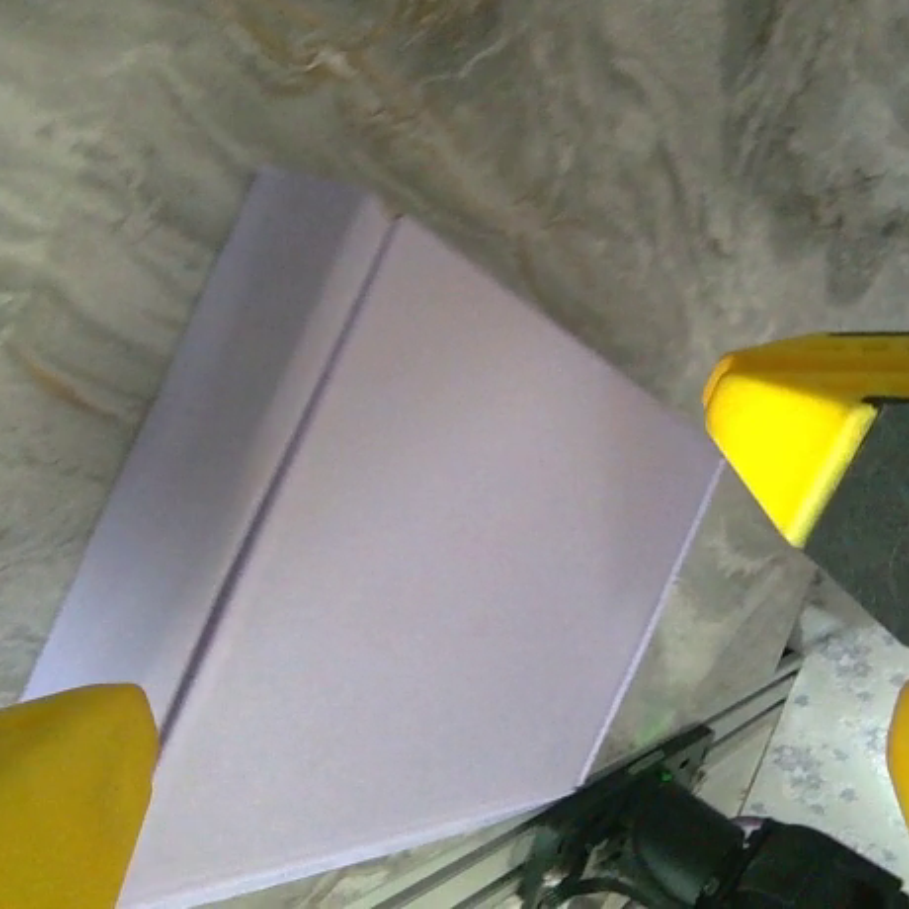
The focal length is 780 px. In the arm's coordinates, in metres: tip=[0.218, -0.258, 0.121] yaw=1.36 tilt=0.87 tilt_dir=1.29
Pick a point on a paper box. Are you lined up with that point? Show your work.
Paper box: pixel (439, 554)
Where the gripper would land, going straight down: (183, 499)
Gap right in the image ≈ 0.049 m
Gap up in the image ≈ -0.033 m
Image right, in the arm's axes = (cos(yaw), sin(yaw)) = (cos(1.36), sin(1.36)) = (0.209, 0.978)
Image up, in the arm's axes = (-sin(yaw), cos(yaw)) = (-0.978, 0.209)
Move = gap right × image right + gap up × image up = 0.049 × (0.209, 0.978) + (-0.033) × (-0.978, 0.209) = (0.043, 0.041) m
Target = tip + move = (0.218, -0.258) + (0.043, 0.041) = (0.261, -0.217) m
Length of the move = √(0.043² + 0.041²) = 0.059 m
Lined up (within 0.02 m)? 0.059 ≥ 0.02, so no
